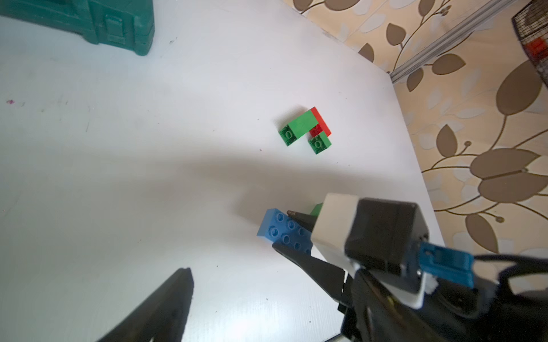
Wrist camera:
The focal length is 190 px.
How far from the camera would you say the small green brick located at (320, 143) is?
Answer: 0.375 metres
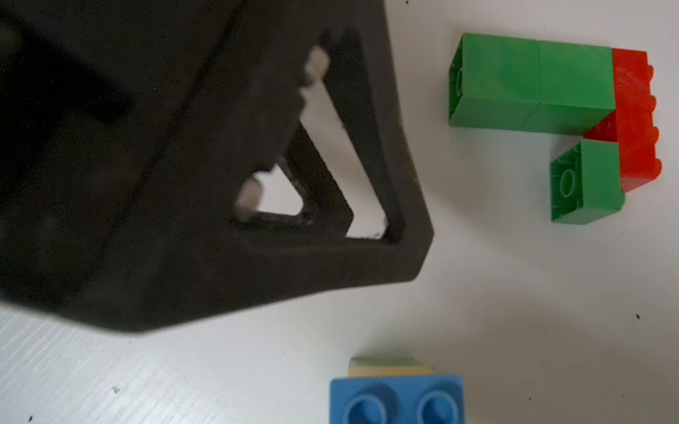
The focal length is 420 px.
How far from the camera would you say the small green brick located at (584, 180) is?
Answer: 0.189 metres
